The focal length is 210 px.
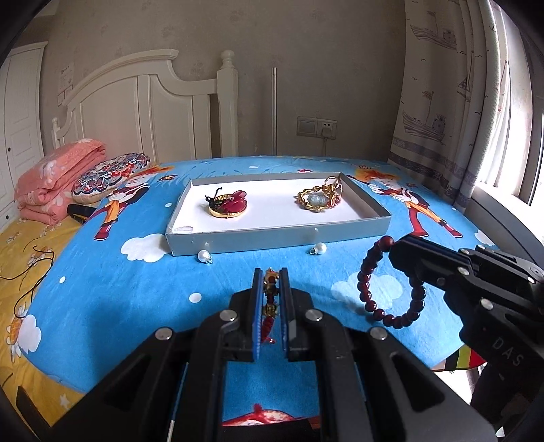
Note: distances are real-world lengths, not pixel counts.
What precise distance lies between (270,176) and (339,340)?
0.348 meters

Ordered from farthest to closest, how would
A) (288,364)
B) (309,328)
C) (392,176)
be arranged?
(392,176) → (288,364) → (309,328)

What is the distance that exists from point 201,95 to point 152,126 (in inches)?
12.20

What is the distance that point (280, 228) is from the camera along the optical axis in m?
0.236

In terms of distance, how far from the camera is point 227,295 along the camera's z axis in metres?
0.194

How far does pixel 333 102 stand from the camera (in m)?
0.785

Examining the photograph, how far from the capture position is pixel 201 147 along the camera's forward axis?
0.902 meters

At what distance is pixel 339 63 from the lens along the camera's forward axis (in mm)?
683

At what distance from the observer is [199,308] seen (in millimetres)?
178

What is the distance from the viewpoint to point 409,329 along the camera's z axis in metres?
0.150

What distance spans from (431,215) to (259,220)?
34.3 centimetres

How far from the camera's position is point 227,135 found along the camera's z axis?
2.768 ft

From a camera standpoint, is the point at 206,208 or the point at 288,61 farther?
the point at 288,61

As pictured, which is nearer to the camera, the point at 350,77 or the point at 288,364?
the point at 288,364

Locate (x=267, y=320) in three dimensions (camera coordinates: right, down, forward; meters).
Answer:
(-0.002, 0.059, 0.119)

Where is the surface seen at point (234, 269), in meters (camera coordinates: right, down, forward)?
(-0.040, 0.050, 0.224)

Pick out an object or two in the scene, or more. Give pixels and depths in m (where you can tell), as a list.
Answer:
- folded pink quilt [58, 177]
- bed [31, 258]
- gold-framed pale blue brooch [318, 199]: 0.326 m
- grey tray [272, 238]: 0.243 m
- red cord bracelet [271, 308]
- blue cartoon cloth [136, 289]: 0.188 m

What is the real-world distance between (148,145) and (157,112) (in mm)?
187
